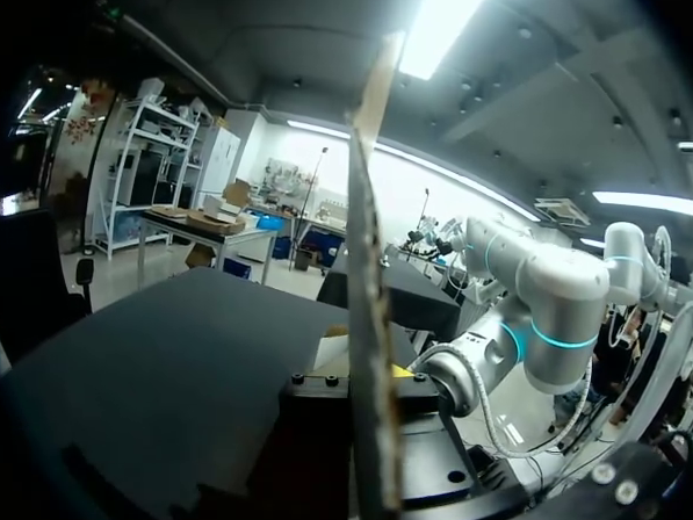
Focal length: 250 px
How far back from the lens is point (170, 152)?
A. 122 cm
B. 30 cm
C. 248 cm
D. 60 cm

C. 248 cm

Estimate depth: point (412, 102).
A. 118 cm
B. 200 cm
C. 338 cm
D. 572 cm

C. 338 cm

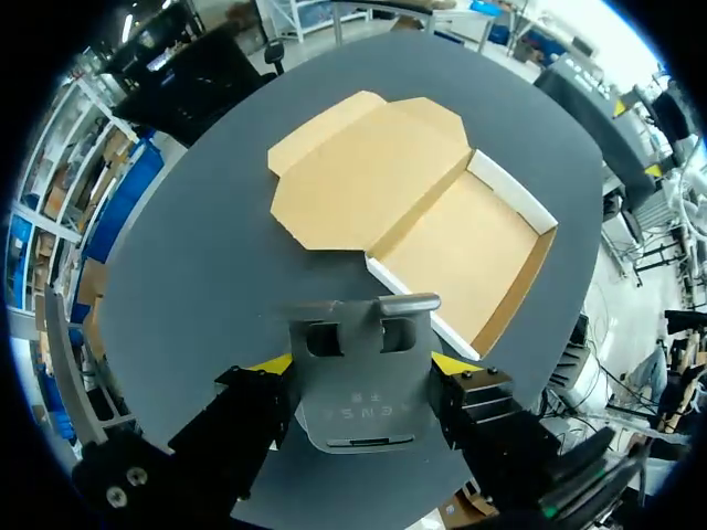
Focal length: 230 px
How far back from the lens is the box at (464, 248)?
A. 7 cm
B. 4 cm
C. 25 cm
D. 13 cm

C. 25 cm

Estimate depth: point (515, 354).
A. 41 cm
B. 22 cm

B. 22 cm

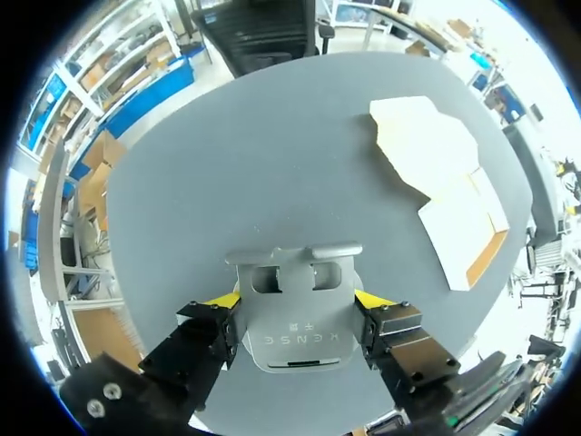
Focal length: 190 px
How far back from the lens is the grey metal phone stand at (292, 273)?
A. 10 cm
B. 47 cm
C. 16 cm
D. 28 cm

A. 10 cm

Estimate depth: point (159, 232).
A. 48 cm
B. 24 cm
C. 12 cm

B. 24 cm

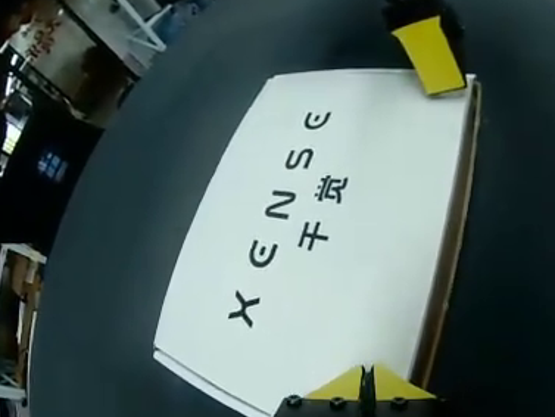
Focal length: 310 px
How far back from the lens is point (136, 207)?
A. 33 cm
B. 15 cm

A. 33 cm

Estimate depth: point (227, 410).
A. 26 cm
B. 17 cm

B. 17 cm

